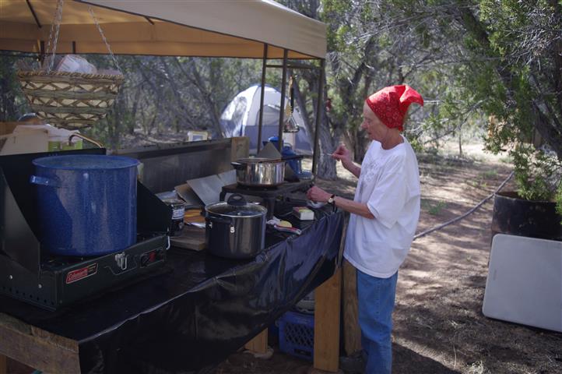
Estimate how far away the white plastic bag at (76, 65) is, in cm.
214.6
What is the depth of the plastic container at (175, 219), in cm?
244.7
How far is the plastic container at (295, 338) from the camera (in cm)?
362.5
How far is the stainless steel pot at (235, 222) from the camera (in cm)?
221.3
